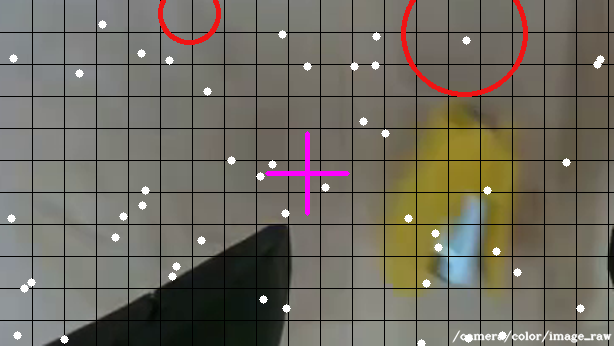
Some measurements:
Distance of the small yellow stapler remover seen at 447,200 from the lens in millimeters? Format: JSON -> {"estimate_mm": 111}
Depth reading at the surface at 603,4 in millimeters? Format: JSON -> {"estimate_mm": 99}
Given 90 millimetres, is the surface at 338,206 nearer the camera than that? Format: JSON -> {"estimate": false}
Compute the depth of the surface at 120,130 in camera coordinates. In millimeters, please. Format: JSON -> {"estimate_mm": 128}
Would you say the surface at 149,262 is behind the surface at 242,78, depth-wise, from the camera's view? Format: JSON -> {"estimate": true}
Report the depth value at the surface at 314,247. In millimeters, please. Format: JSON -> {"estimate_mm": 132}
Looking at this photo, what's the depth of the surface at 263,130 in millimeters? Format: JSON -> {"estimate_mm": 122}
